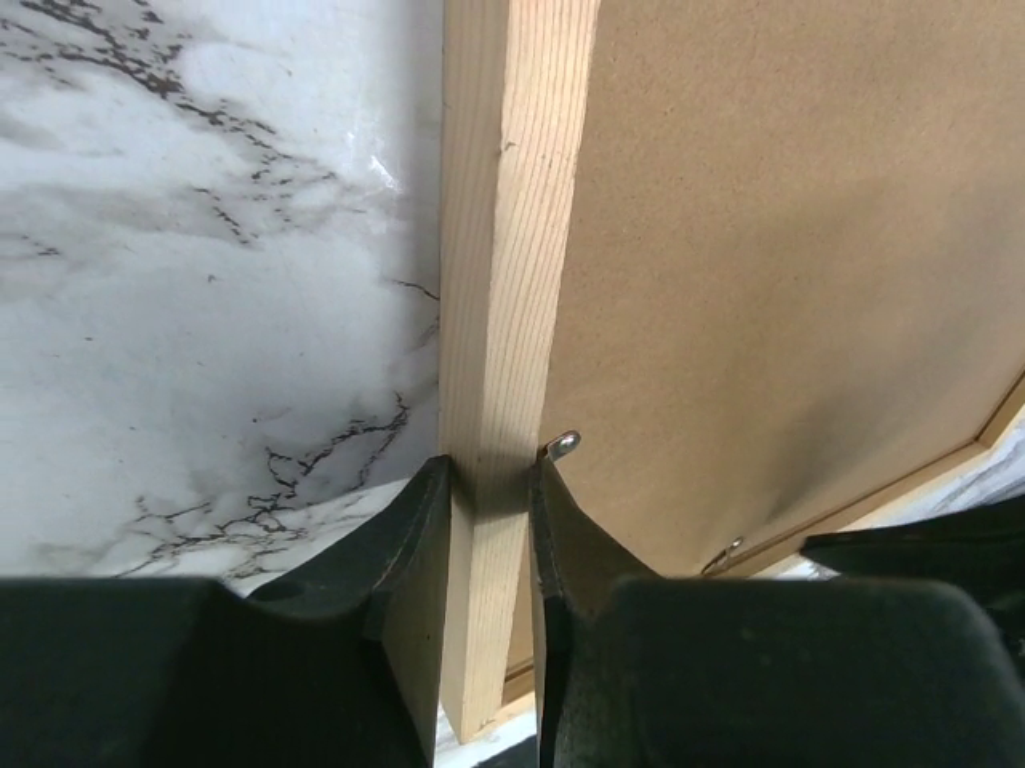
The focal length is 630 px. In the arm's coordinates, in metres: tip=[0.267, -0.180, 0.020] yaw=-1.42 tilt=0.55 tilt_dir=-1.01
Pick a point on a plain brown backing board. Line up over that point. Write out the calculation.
Plain brown backing board: pixel (791, 324)
Where the gripper would land: (489, 471)
Offset right in the image: about 0.103 m
Offset up in the image: about 0.008 m
Image right, in the arm's axes = (cos(yaw), sin(yaw)) = (cos(-1.42), sin(-1.42)) = (0.150, -0.989)
Image up, in the arm's axes = (-sin(yaw), cos(yaw)) = (0.989, 0.150)
Move = offset right * image right + offset up * image up = 0.103 * (0.150, -0.989) + 0.008 * (0.989, 0.150) = (0.023, -0.101) m
New position = tip + move = (0.267, -0.180) + (0.023, -0.101) = (0.290, -0.281) m
Distance to move = sqrt(0.023^2 + (-0.101)^2) = 0.104 m
Lined up before the move (within 0.02 m)? 0.104 >= 0.02, so no
